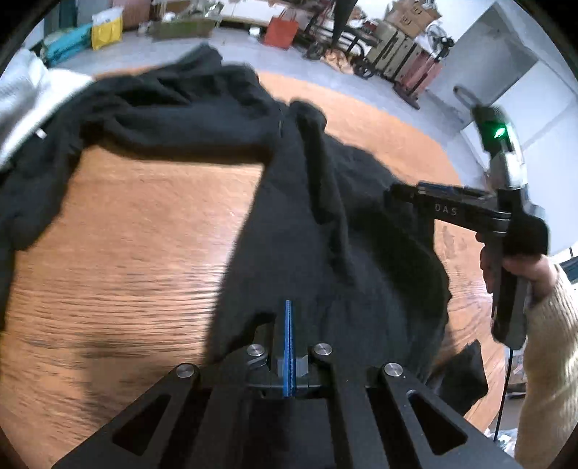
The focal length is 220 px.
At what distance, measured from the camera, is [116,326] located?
0.359 feet

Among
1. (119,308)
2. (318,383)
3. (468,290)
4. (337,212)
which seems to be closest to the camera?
(318,383)

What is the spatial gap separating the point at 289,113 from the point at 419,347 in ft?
0.898

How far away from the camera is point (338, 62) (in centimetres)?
144.1

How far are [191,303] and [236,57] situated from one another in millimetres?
1513

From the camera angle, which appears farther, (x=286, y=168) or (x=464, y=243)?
(x=464, y=243)

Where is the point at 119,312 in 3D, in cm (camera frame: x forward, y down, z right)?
(11.4, 5.2, -11.8)

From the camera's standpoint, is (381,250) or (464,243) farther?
(464,243)

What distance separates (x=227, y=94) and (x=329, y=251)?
0.190 meters

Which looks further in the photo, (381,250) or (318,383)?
(381,250)

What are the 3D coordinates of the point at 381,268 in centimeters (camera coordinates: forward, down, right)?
(18.5, 3.0, 8.3)

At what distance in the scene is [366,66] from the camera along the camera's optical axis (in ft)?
5.081

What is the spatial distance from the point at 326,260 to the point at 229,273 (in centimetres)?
7.4

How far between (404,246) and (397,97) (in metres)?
2.287

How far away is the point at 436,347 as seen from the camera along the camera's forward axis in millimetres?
167

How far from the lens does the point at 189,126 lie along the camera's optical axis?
166 millimetres

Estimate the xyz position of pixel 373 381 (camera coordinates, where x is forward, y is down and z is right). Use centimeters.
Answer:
(6.3, 5.3, 3.1)

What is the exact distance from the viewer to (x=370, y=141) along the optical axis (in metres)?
0.294

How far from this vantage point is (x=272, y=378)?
6.6 centimetres

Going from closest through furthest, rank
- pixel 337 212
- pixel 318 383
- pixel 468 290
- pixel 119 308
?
pixel 318 383, pixel 119 308, pixel 337 212, pixel 468 290

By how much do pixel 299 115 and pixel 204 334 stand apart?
0.735ft

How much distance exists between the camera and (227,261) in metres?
0.157

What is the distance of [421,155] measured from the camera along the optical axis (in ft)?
1.163
